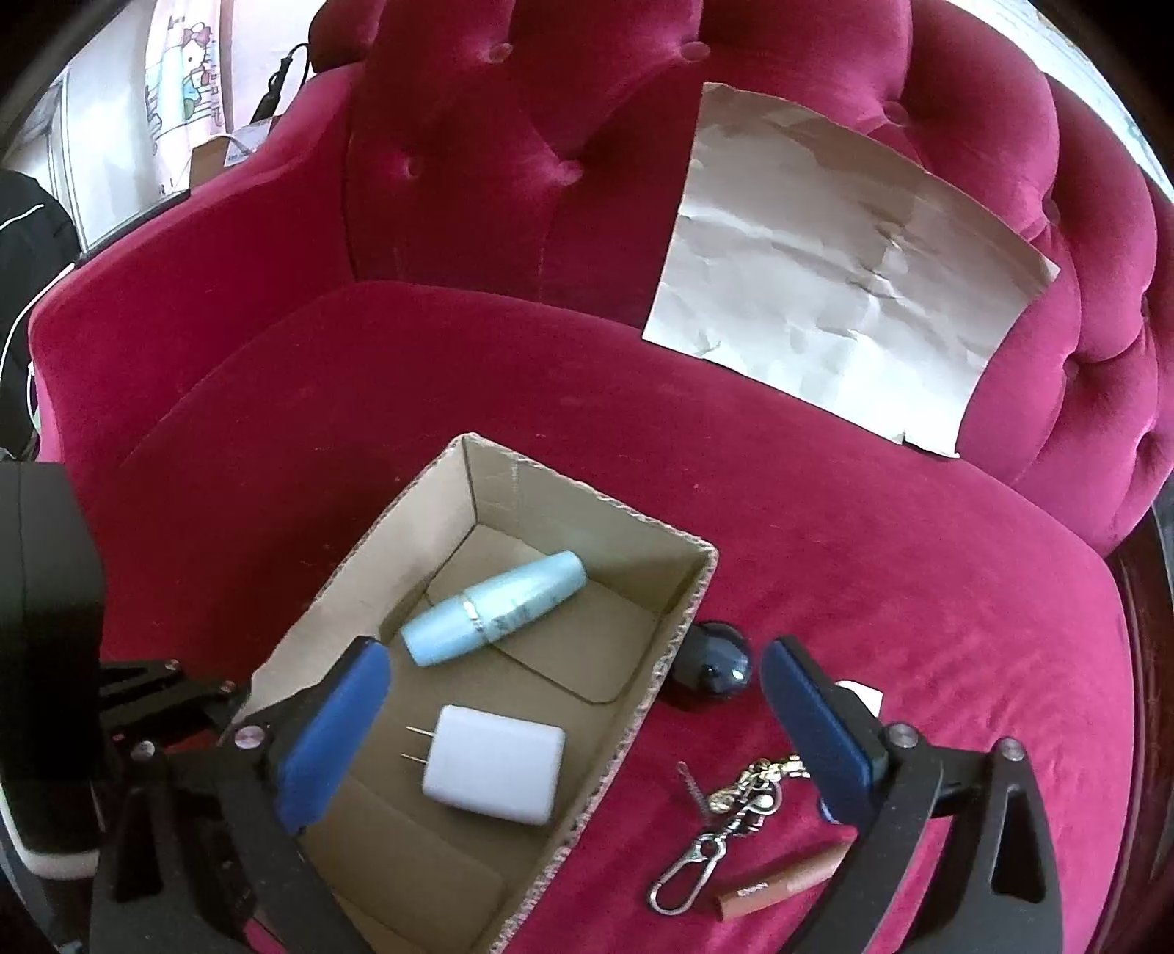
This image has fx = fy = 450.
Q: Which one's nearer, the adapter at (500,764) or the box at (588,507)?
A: The adapter.
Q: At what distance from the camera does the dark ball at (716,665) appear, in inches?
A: Roughly 6.8 inches.
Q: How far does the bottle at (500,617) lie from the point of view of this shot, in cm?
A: Roughly 18.8 centimeters.
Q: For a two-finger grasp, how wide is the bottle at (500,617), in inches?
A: Roughly 1.0 inches.
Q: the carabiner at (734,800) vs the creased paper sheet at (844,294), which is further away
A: The creased paper sheet.
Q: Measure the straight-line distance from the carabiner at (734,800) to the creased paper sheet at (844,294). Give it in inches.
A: Roughly 14.2 inches.
